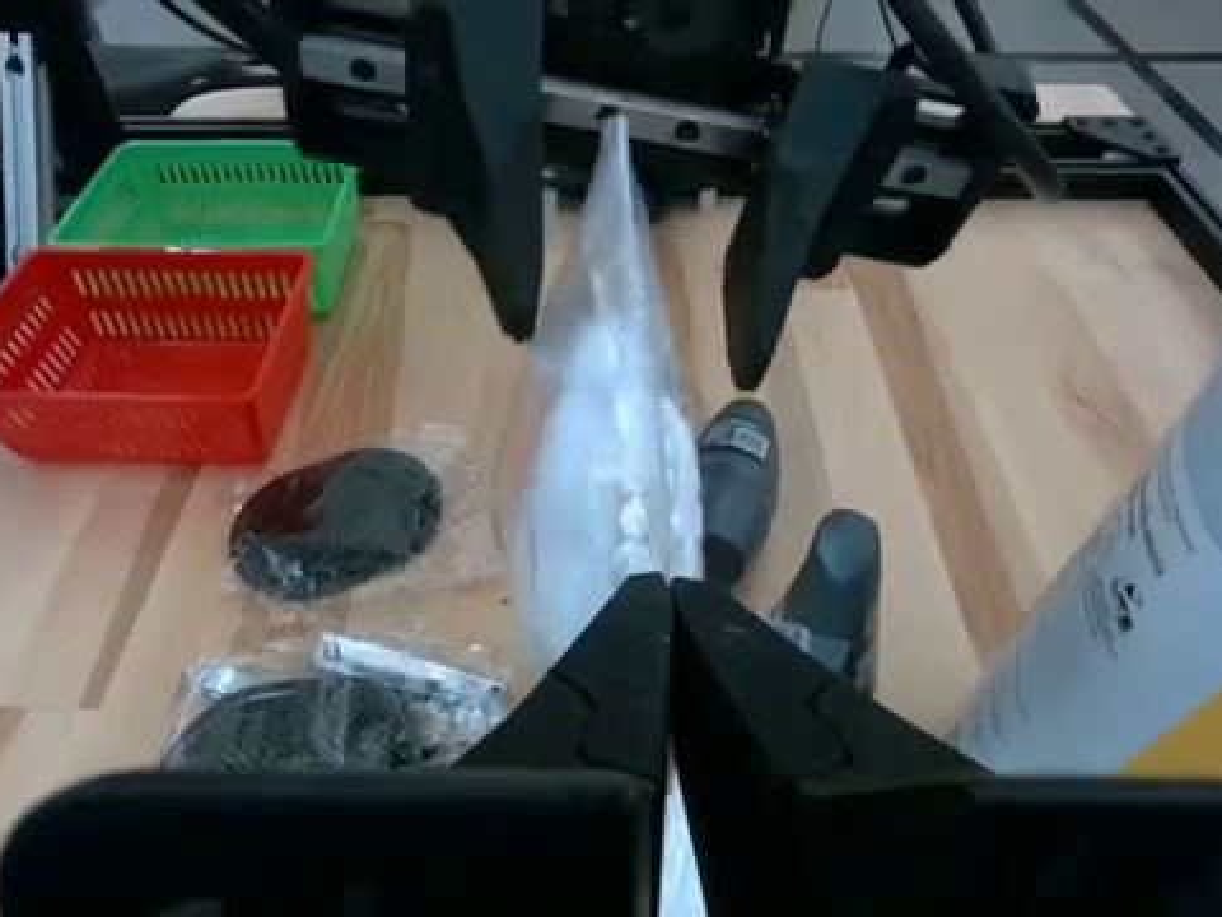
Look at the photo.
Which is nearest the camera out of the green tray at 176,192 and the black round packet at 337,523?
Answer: the black round packet
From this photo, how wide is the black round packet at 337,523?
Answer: around 9.9 centimeters
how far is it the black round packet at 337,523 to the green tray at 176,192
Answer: around 28.2 centimeters
